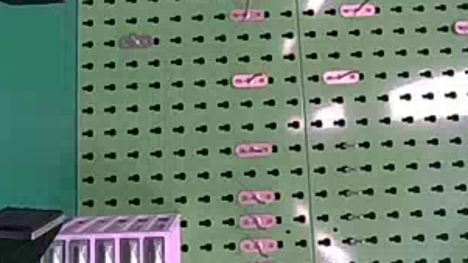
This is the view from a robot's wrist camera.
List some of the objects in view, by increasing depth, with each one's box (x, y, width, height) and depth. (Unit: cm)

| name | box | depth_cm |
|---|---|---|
| pink pegboard hook | [239, 238, 41, 19] | 70.4 |
| pink pegboard hook | [239, 215, 39, 15] | 71.1 |
| pink pegboard hook | [238, 190, 39, 15] | 71.6 |
| pink pegboard hook | [235, 143, 39, 16] | 72.6 |
| pink pegboard hook | [233, 73, 38, 16] | 73.8 |
| pink pegboard hook | [323, 70, 38, 16] | 74.0 |
| pink pegboard hook | [341, 3, 38, 16] | 75.5 |
| pink pegboard hook | [230, 9, 36, 13] | 75.9 |

